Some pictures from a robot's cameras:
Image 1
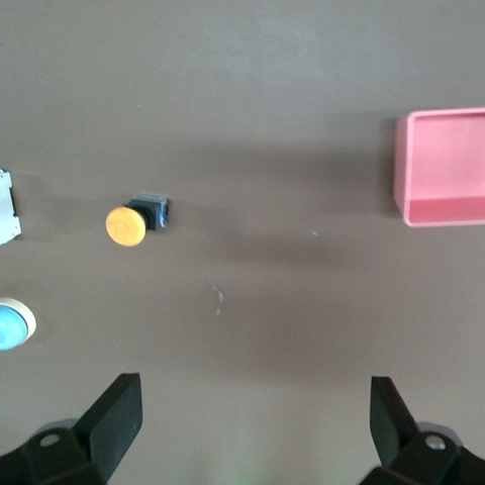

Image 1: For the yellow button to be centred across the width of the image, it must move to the right.
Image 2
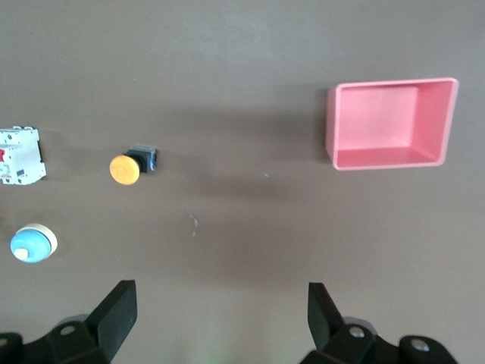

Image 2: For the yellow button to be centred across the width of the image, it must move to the right.
